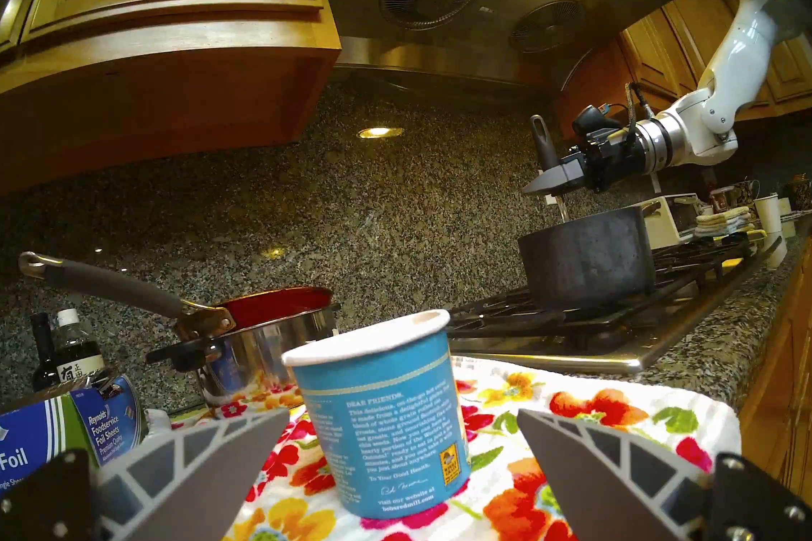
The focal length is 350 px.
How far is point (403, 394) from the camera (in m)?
0.144
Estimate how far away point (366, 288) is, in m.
0.754
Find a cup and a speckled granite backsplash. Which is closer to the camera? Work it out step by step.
Cup: at (378, 386), depth ≈ 14.2 cm
Speckled granite backsplash: at (410, 222), depth ≈ 81.6 cm
Compare the depths: 14.2 < 81.6
Closer: cup
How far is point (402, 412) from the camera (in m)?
0.146
